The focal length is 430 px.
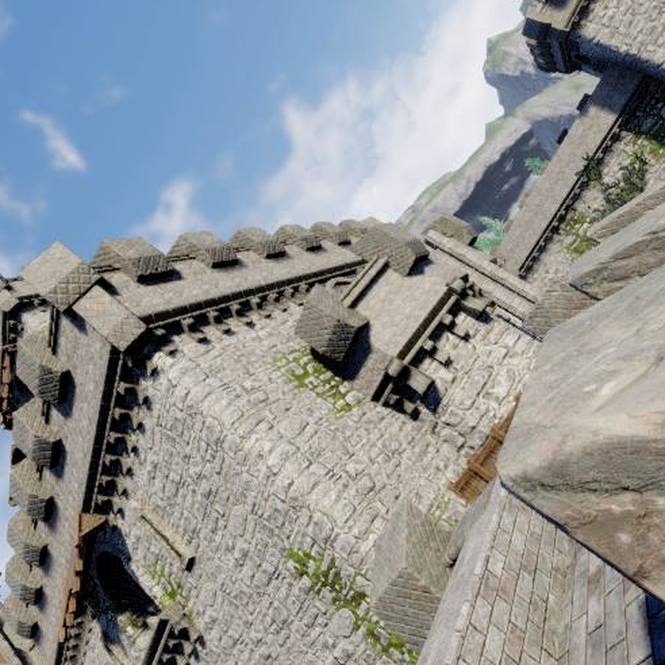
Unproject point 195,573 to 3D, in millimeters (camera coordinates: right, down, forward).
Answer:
(-4116, 7268, 13541)

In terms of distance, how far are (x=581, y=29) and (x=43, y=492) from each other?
41772 mm

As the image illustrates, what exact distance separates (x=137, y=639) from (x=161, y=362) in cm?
1154

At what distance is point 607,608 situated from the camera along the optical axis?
4106 millimetres

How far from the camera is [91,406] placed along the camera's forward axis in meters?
13.4

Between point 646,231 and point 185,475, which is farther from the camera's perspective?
point 185,475

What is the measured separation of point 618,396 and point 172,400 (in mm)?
12072

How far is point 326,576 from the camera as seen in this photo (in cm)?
1052

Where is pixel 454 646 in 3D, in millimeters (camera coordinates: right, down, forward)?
(1170, 2983, 4157)

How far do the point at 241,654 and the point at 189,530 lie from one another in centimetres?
410

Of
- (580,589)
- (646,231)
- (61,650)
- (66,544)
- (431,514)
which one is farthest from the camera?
(61,650)

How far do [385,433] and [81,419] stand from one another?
9.37 m

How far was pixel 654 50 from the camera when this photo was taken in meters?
27.9

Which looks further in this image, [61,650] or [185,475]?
[61,650]

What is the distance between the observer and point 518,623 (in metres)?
4.58

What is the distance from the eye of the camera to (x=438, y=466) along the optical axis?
1226 centimetres

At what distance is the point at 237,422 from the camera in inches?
437

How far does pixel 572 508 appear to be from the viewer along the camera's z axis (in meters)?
0.97

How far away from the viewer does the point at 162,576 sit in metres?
14.6

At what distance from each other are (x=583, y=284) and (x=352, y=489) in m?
8.30

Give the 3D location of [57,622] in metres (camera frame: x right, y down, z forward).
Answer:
(-11.71, 12.36, 19.54)

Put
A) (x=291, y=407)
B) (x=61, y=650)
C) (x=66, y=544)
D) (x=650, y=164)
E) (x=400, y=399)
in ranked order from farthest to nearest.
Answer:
(x=650, y=164)
(x=61, y=650)
(x=66, y=544)
(x=400, y=399)
(x=291, y=407)

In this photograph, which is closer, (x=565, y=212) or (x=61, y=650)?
(x=61, y=650)
